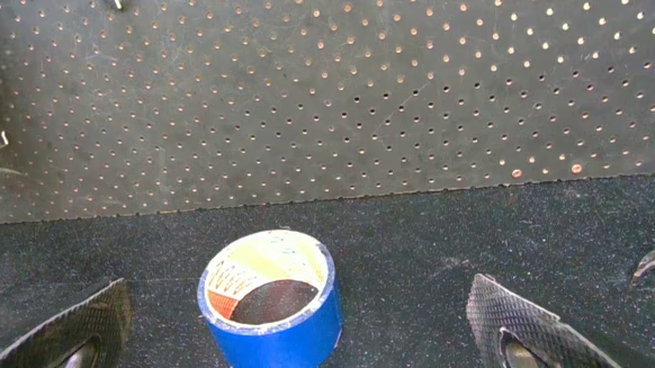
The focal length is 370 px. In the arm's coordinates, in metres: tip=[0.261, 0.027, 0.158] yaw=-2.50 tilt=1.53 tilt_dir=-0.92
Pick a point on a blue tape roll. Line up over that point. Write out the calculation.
Blue tape roll: pixel (293, 341)
Going straight down, the gripper lands: below the picture
Offset right in the picture ≈ -0.026 m
Offset up in the picture ≈ 0.064 m
Picture right, in the arm's axes = (cos(yaw), sin(yaw)) = (cos(-2.50), sin(-2.50)) = (-0.801, -0.598)
Picture up, in the arm's axes = (-sin(yaw), cos(yaw)) = (0.598, -0.801)
Move = offset right * picture right + offset up * picture up = -0.026 * (-0.801, -0.598) + 0.064 * (0.598, -0.801) = (0.059, -0.036) m
Goal = tip + move = (0.261, 0.027) + (0.059, -0.036) = (0.320, -0.009) m
Length of the move = sqrt(0.059^2 + (-0.036)^2) = 0.069 m
Lined up already (within 0.02 m)? 0.069 >= 0.02, so no
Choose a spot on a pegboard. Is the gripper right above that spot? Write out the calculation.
Pegboard: pixel (358, 80)
Going straight down, the gripper lands: below the picture
Offset right in the picture ≈ 0.041 m
Offset up in the picture ≈ 0.249 m
Picture right, in the arm's axes = (cos(yaw), sin(yaw)) = (cos(-2.50), sin(-2.50)) = (-0.801, -0.598)
Picture up, in the arm's axes = (-sin(yaw), cos(yaw)) = (0.598, -0.801)
Move = offset right * picture right + offset up * picture up = 0.041 * (-0.801, -0.598) + 0.249 * (0.598, -0.801) = (0.116, -0.224) m
Goal = tip + move = (0.261, 0.027) + (0.116, -0.224) = (0.377, -0.197) m
Length of the move = sqrt(0.116^2 + (-0.224)^2) = 0.252 m
Lined up (within 0.02 m)? 0.252 >= 0.02, so no
